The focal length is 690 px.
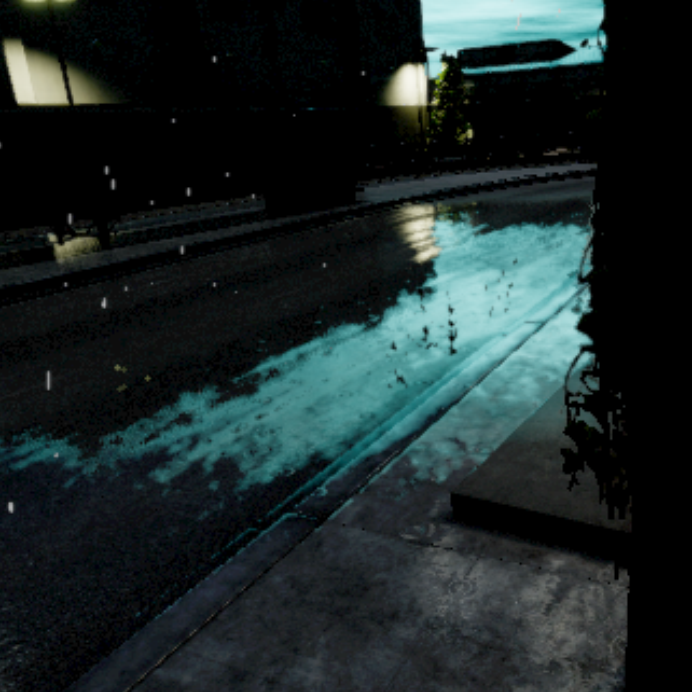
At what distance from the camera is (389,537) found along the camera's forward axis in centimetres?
487

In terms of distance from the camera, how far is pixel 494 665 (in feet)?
11.7

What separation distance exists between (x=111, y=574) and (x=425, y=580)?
2460 millimetres

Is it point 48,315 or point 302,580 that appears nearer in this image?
point 302,580

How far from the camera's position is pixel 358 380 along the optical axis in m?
8.90

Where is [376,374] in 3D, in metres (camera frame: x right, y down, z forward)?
(0.45, 0.38, 9.07)

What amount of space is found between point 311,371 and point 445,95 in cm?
6289

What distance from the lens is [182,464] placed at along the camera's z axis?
7093 mm

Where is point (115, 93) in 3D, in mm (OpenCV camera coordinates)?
(-12887, -14512, 43139)

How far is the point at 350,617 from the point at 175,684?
3.25ft

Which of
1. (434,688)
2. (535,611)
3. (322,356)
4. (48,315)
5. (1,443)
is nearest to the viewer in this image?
(434,688)

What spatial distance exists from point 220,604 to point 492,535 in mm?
1836

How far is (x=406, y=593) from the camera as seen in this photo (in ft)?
13.9

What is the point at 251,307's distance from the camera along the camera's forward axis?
44.0ft

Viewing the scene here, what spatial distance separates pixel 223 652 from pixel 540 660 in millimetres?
1776

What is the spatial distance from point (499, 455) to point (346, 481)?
4.20 ft

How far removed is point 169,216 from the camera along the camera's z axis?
2995 cm

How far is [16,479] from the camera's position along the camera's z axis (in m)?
7.21

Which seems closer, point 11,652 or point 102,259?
point 11,652

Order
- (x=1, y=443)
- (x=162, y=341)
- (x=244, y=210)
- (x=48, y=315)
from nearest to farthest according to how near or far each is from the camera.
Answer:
(x=1, y=443), (x=162, y=341), (x=48, y=315), (x=244, y=210)

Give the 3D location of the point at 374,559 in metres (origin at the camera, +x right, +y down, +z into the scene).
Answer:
(0.22, 1.45, 4.65)

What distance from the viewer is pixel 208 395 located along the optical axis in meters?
8.95

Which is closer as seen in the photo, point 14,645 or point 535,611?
point 535,611
